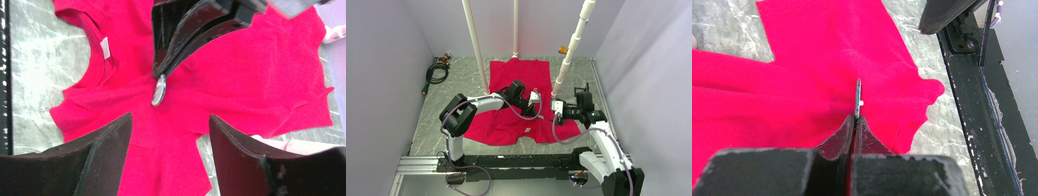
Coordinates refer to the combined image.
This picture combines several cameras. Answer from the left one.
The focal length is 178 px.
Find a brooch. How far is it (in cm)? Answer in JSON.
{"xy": [158, 90], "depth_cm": 20.7}
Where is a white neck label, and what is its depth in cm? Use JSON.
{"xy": [105, 48], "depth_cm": 24.2}
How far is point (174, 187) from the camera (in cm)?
28.8
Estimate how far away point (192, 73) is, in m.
0.321
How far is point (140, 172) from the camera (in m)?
0.269
